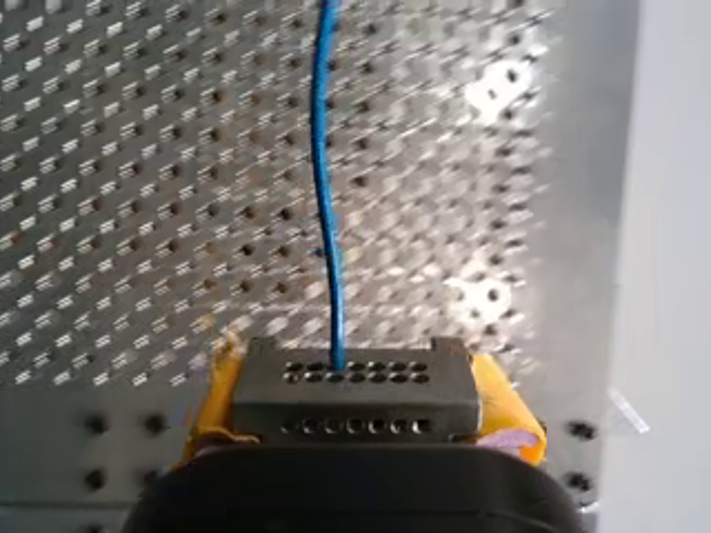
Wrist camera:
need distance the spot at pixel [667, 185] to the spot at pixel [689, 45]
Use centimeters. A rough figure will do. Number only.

8

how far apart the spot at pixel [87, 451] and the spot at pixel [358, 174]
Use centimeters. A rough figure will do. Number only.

21

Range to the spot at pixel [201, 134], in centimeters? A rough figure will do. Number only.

36

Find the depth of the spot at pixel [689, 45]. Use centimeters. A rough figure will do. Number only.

39

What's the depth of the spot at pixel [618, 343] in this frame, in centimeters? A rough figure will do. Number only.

40

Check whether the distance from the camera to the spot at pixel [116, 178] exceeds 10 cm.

Yes.

